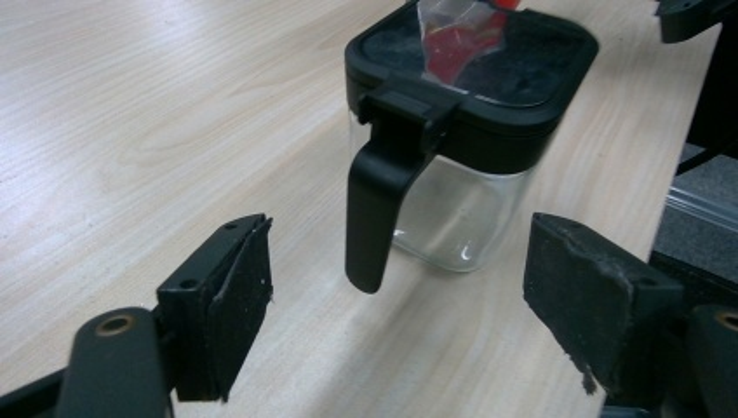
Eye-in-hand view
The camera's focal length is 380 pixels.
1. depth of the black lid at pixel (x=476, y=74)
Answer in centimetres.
12.0 cm.
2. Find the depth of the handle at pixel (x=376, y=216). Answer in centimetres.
11.7 cm.
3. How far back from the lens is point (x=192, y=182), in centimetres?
20.7 cm.
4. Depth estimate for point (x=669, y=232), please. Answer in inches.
37.2 in.
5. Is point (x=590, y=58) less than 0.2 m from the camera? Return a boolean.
True
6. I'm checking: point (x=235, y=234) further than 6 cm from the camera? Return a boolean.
True
